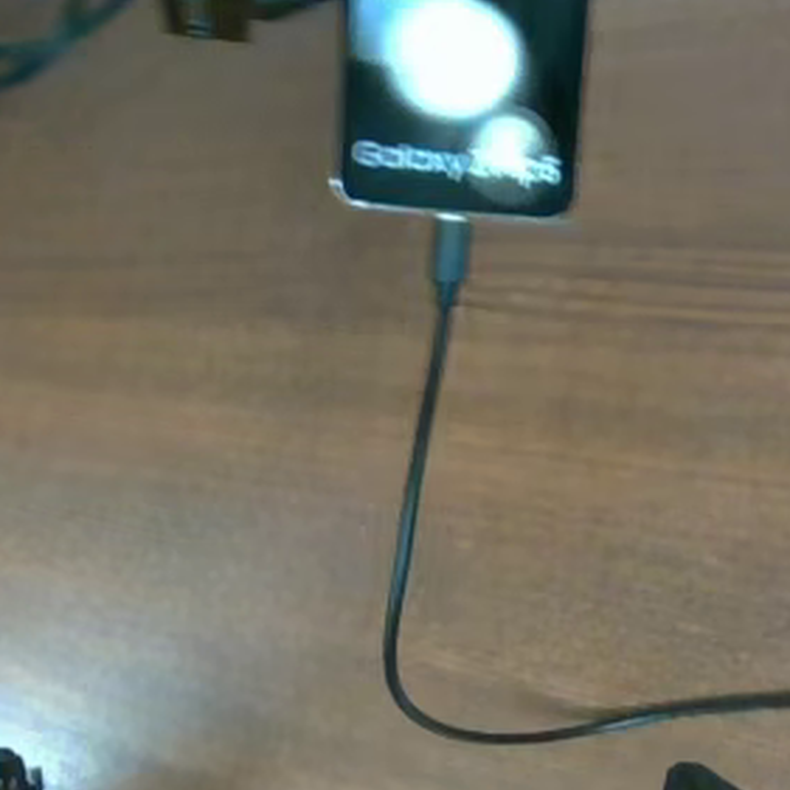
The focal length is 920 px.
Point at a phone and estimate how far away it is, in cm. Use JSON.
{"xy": [465, 32], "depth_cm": 26.1}
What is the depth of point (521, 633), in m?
0.402
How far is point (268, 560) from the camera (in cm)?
47.1
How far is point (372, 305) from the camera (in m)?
0.488
